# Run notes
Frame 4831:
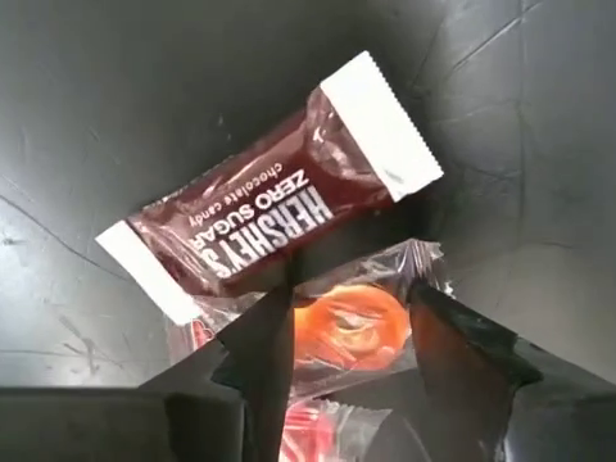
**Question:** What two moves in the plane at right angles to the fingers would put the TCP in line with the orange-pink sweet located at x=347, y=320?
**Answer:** 0.1 in to the left and 0.1 in down, then it's aligned.

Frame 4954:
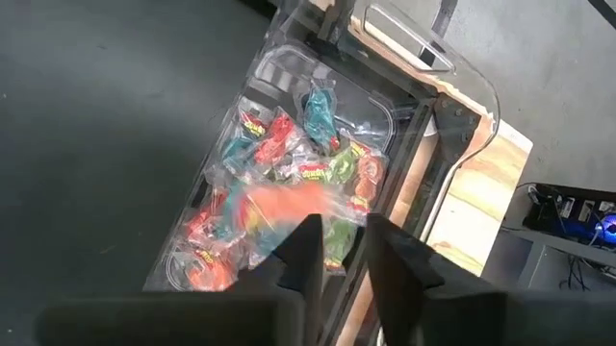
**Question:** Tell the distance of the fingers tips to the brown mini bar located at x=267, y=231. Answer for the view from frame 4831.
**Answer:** Looks like 1.2 in.

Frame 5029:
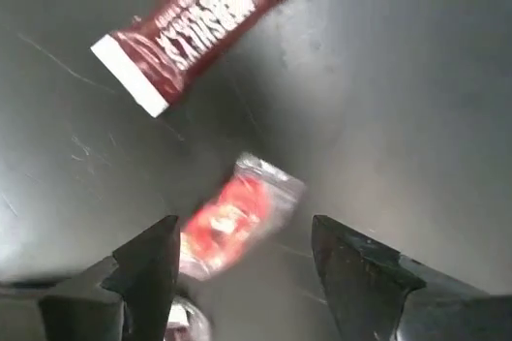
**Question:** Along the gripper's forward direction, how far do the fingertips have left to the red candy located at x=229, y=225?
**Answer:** Close to 0.8 in.

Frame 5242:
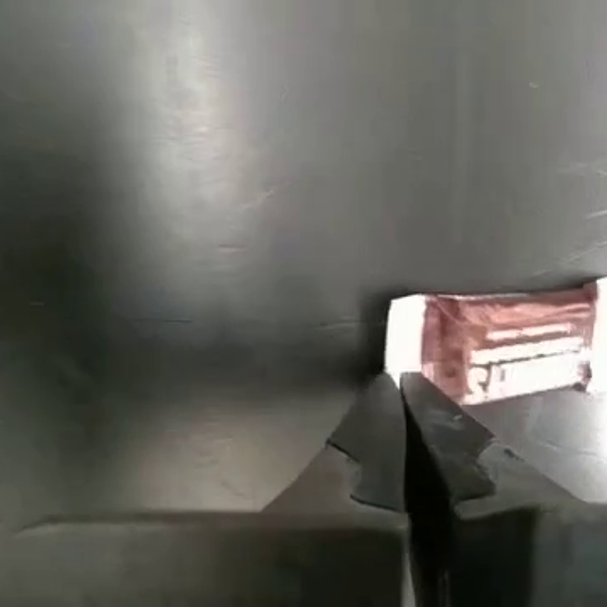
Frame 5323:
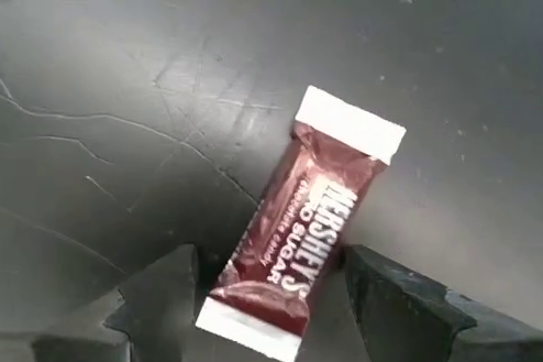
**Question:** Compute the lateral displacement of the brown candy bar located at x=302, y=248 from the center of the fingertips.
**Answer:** 0.3 in to the right to line up with the brown candy bar located at x=302, y=248.

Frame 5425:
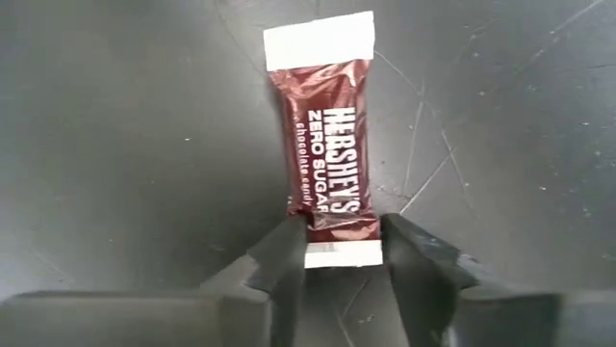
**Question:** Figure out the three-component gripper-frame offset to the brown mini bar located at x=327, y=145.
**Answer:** 0.2 in to the left, 1.2 in up and 0.2 in back in the gripper frame.

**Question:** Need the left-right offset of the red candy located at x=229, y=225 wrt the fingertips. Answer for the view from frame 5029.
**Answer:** It comes to 0.2 in to the left.

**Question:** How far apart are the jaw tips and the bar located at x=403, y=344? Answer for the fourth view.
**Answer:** About 0.4 in.

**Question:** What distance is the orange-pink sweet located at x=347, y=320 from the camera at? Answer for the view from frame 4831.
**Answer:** I'd say 4.2 in.

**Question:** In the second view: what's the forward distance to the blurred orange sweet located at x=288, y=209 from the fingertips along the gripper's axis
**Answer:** 4.9 in forward.

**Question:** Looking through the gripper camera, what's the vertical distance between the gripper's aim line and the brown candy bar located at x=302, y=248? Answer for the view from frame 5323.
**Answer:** Estimate: 0.3 in up.

